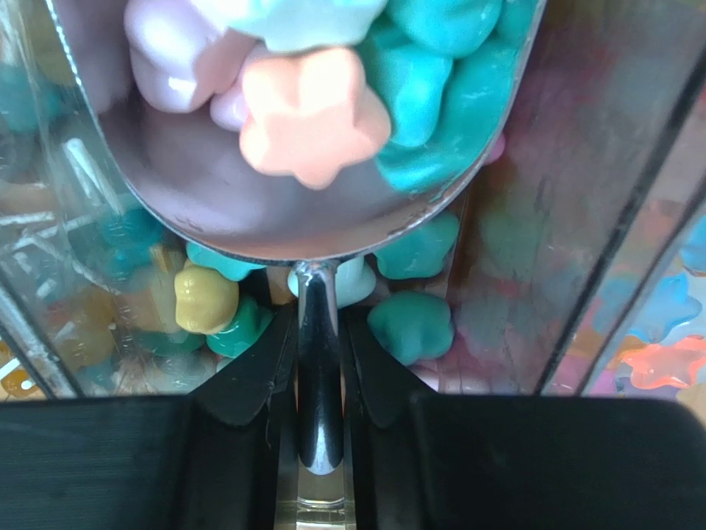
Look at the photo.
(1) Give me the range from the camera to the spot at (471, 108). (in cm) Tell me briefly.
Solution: 9.2 cm.
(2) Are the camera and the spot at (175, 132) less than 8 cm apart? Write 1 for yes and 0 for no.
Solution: 0
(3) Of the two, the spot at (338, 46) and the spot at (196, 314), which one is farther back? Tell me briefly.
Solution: The spot at (196, 314), I'd say.
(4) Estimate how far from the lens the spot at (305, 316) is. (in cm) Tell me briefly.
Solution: It's about 11.3 cm away.
